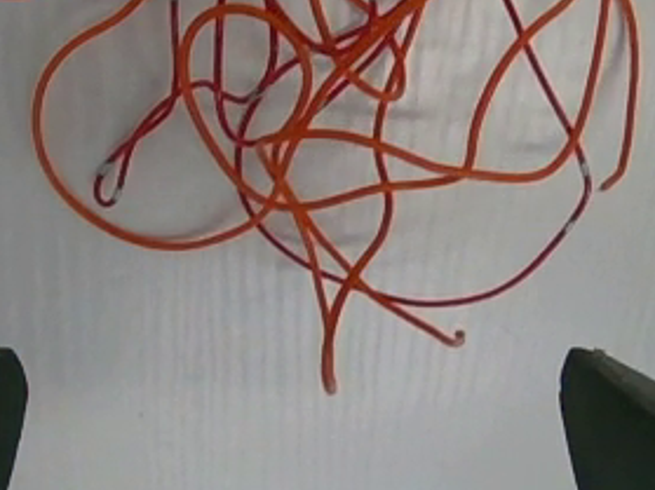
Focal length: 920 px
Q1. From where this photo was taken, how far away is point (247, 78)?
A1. 8.3 inches

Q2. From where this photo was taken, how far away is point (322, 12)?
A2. 8.2 inches

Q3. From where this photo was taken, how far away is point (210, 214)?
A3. 8.6 inches

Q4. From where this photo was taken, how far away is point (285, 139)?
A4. 8.5 inches

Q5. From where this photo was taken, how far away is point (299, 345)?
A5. 9.2 inches

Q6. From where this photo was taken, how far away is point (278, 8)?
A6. 8.1 inches

